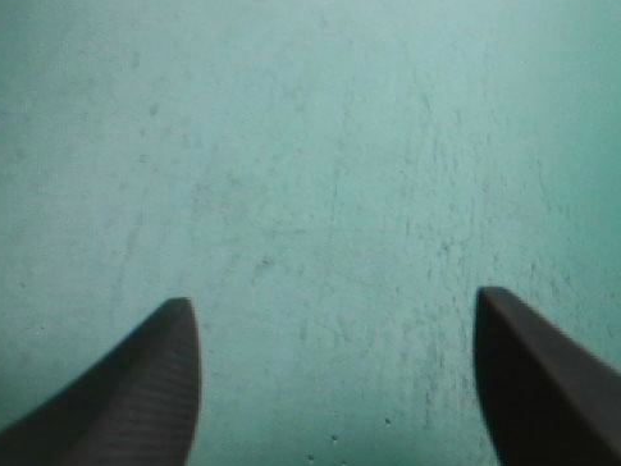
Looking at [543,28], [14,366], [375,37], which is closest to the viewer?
[14,366]

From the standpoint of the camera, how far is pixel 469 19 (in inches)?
15.21

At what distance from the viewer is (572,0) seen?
18.29 inches

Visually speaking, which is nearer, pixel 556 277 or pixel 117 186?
pixel 117 186

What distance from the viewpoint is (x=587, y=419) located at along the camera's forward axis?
76 mm

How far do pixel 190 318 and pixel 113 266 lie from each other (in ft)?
0.428

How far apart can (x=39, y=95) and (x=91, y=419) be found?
0.183 meters

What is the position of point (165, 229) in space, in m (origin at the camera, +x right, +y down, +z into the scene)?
(-0.056, -0.001, 0.250)

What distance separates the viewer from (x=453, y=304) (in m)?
0.331

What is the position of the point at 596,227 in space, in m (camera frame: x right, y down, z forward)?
(0.189, -0.004, 0.419)

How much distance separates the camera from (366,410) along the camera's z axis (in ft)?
0.946

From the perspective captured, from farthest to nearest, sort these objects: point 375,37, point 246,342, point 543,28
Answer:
point 543,28, point 375,37, point 246,342

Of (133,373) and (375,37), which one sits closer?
(133,373)

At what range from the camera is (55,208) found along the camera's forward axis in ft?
0.752

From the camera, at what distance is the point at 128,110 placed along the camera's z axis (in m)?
0.250

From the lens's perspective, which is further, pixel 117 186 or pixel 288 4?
pixel 288 4

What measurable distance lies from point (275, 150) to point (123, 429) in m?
0.210

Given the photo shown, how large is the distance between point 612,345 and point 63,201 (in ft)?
1.103

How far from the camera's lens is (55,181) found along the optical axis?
231 mm

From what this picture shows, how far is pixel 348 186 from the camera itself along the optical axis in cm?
30.6

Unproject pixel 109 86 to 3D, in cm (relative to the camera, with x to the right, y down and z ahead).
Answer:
(-7.9, -5.8, 24.8)

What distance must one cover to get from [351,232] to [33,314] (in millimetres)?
141

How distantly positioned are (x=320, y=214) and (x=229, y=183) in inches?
1.87
